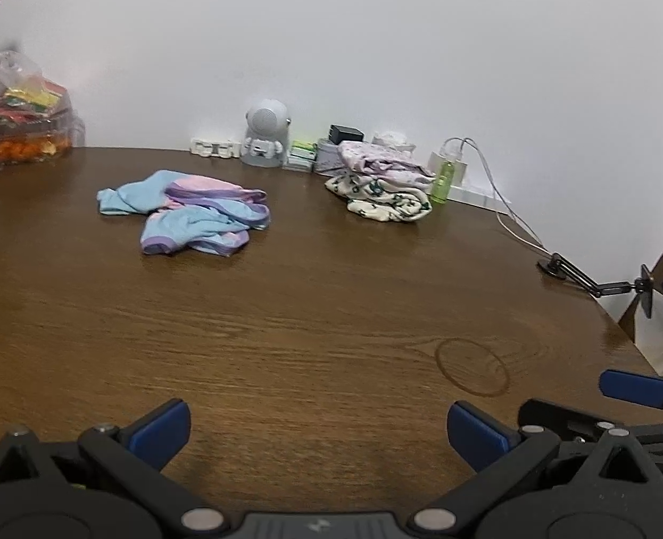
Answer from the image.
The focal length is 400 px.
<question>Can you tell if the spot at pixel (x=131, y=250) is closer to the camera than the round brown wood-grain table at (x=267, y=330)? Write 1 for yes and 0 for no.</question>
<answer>0</answer>
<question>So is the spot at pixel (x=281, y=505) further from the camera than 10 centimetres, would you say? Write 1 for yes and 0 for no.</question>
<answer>1</answer>
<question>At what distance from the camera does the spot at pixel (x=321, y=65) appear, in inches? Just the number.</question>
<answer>29.3</answer>
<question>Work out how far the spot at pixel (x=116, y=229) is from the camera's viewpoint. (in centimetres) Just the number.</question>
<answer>43.9</answer>
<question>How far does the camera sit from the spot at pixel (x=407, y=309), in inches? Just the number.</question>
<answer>16.3</answer>
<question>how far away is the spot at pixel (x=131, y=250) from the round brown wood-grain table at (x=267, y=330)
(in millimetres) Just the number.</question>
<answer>197</answer>
